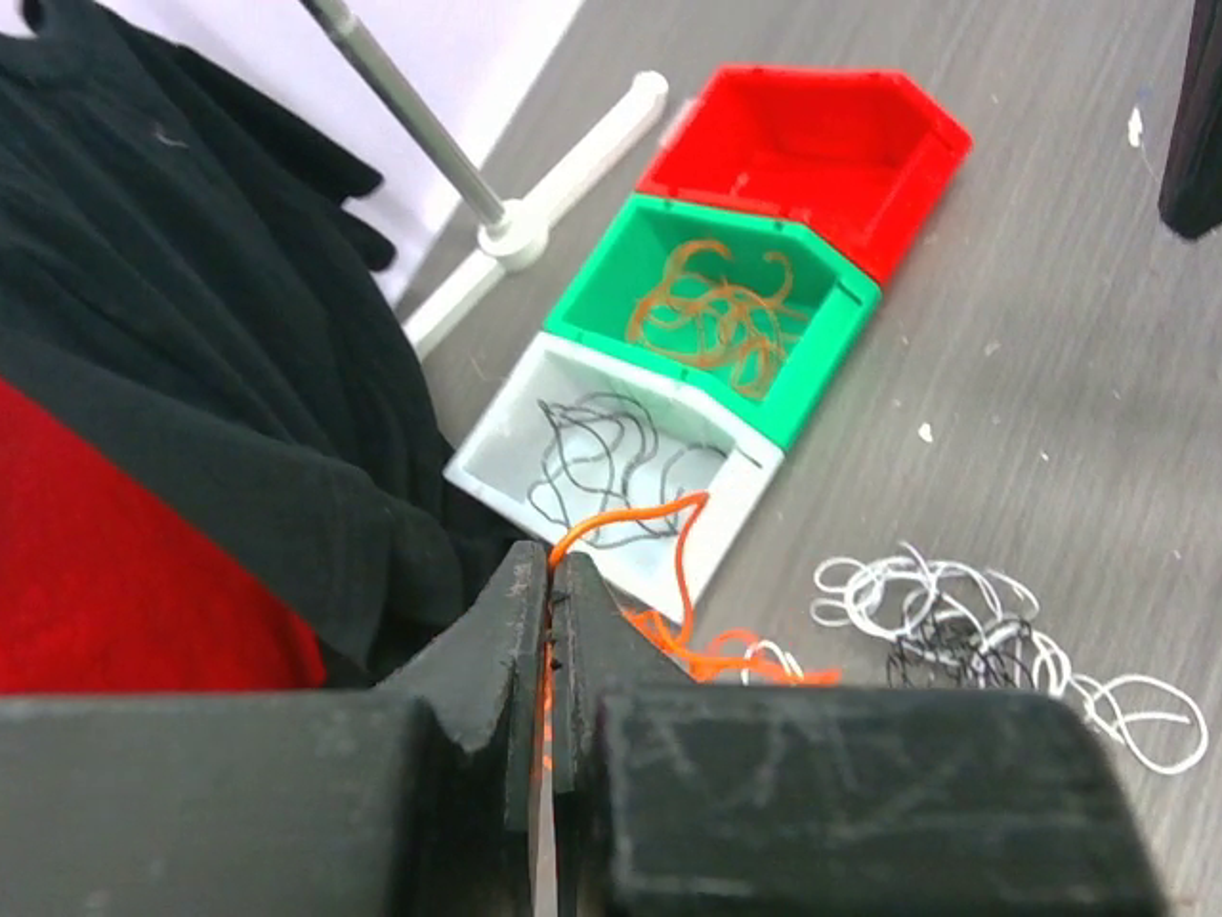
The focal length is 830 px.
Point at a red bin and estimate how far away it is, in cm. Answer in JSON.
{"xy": [917, 201], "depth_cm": 52.2}
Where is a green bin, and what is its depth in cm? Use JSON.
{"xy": [825, 362], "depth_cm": 50.0}
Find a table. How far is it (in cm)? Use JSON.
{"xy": [1087, 383], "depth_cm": 45.1}
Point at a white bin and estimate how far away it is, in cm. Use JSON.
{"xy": [495, 430], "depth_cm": 55.6}
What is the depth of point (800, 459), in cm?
51.7
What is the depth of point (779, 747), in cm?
3.3
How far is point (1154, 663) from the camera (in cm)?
38.2
